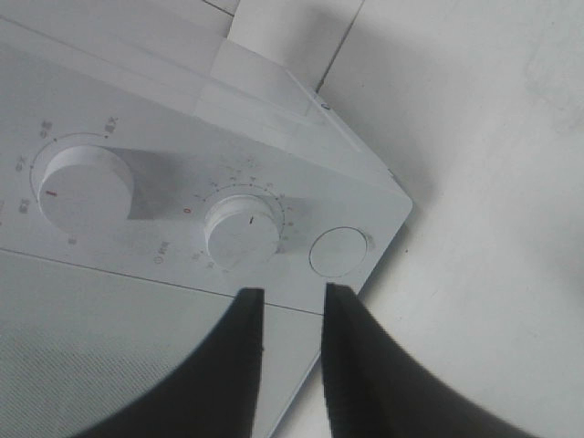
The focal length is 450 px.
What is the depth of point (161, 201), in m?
0.222
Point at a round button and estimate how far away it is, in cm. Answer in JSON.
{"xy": [339, 250], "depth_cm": 26.4}
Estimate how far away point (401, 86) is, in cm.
34.4
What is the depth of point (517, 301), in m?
0.208
